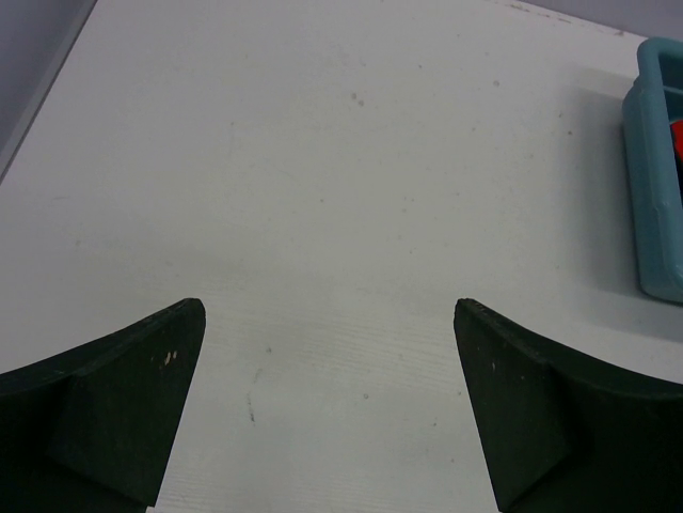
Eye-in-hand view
Operator: What's the depth to the surface at [654, 253] in centimetres? Number only.
Robot: 36.9
Operator: What's the depth to the tray located at [653, 192] in centimetres? Number only.
Robot: 37.2
Operator: What's the depth to the surface at [34, 149] in centimetres? Number only.
Robot: 38.0
Operator: What's the depth to the surface at [440, 452] in centimetres? Number only.
Robot: 34.9
Operator: What's the depth to the surface at [619, 170] in centimetres? Number only.
Robot: 48.8
Operator: What's the depth to the surface at [431, 27] in centimetres? Number only.
Robot: 51.9
Operator: Distance of the surface at [591, 97] from the lens in centimetres? Number only.
Robot: 52.2
Operator: Is the surface at [215, 18] less than 100cm out from the lens?
Robot: yes
